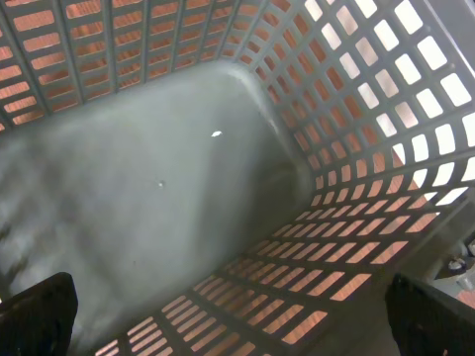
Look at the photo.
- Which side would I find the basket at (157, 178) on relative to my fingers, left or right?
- left
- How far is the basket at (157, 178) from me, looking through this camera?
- 13.9 inches
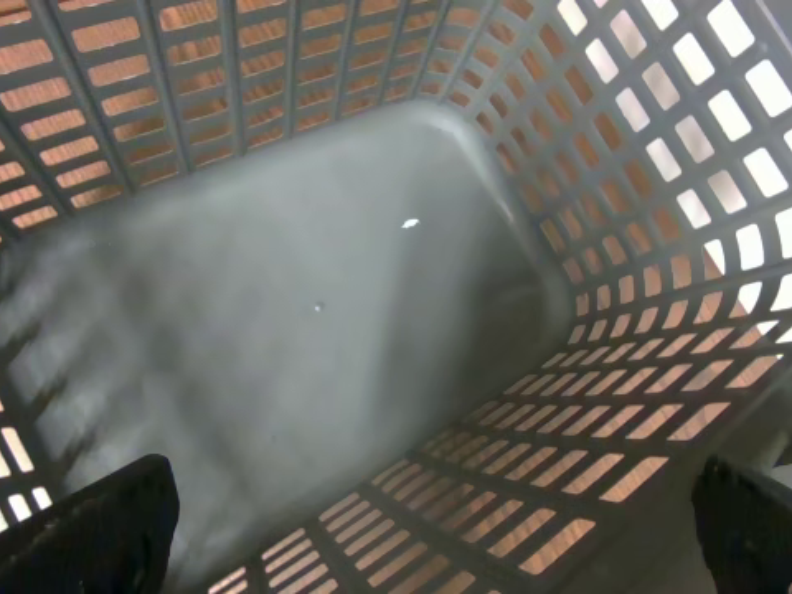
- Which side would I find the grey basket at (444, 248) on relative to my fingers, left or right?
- right
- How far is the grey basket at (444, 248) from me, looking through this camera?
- 15.4 inches
